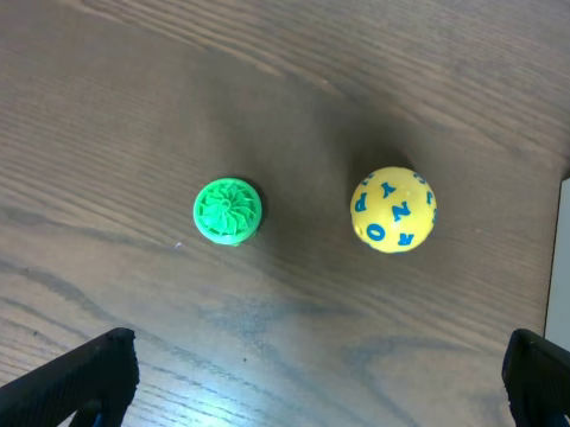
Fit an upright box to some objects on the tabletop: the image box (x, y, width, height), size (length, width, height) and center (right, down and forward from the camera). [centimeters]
yellow ball: [350, 167, 87, 86]; [5.8, 5.6, 6.6]; [7.7, 0.3, 29.3] cm

